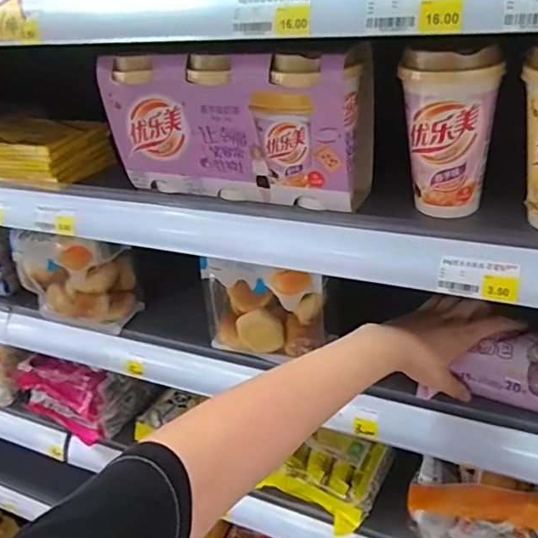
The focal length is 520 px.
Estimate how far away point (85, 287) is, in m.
0.650
